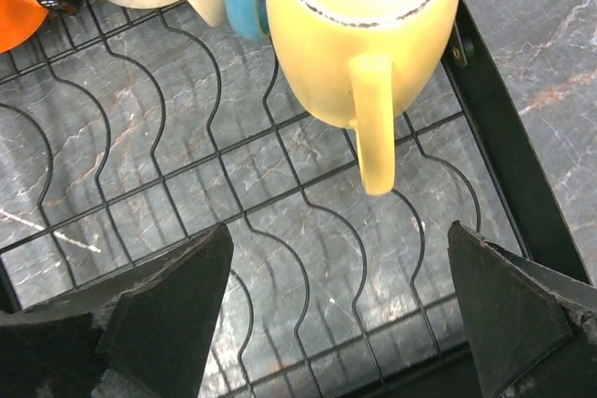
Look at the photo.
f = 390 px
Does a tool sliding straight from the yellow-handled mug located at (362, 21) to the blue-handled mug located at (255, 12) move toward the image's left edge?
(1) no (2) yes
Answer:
(2) yes
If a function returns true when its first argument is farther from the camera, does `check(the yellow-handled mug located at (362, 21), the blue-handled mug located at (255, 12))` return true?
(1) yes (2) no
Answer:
(2) no
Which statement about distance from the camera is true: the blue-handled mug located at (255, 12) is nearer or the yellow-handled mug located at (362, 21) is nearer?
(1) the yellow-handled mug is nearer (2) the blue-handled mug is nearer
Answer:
(1) the yellow-handled mug is nearer
